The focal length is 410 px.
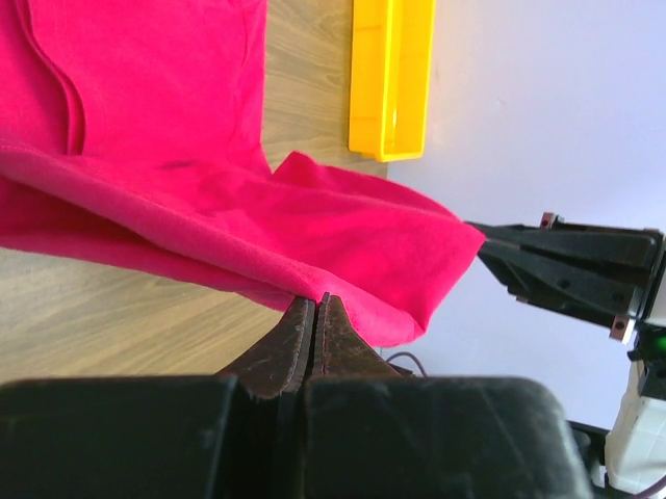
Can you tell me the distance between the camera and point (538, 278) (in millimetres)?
291

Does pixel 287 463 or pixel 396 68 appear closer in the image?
pixel 287 463

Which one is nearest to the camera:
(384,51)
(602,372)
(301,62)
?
(301,62)

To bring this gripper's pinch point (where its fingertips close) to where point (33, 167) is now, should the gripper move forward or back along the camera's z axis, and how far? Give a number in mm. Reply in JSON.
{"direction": "forward", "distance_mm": 45}

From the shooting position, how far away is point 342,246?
0.259m

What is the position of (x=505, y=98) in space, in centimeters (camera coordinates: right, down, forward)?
(31.4, -29.2, 75.0)

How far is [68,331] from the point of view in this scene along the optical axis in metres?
0.277

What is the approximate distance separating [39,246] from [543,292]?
13.52 inches

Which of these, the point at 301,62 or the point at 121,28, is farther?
the point at 301,62

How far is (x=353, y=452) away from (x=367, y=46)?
25.12 inches

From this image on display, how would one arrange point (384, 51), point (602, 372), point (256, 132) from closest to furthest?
point (256, 132)
point (384, 51)
point (602, 372)

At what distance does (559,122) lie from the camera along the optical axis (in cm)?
72.1

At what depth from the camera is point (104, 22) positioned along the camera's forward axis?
0.829ft

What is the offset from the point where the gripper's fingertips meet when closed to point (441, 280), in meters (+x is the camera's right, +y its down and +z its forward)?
(0.072, -0.001, 0.105)

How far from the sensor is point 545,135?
0.735 metres

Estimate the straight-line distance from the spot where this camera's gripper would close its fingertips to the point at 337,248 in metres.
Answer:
0.111

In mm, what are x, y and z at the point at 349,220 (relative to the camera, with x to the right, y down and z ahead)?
(9, -23, 267)

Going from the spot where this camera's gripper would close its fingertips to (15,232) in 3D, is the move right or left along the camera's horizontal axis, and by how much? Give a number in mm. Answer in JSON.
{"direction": "left", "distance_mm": 172}

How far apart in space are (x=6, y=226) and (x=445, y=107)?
74.9 centimetres

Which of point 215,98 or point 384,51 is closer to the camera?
point 215,98

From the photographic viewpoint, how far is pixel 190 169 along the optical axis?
0.324 metres

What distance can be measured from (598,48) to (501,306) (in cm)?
49.3

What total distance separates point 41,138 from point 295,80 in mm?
311

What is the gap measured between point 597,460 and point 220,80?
610mm

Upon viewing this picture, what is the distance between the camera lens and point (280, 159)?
480mm

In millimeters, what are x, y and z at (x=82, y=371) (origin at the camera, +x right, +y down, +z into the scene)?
(-183, 84, 291)

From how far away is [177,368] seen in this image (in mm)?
377
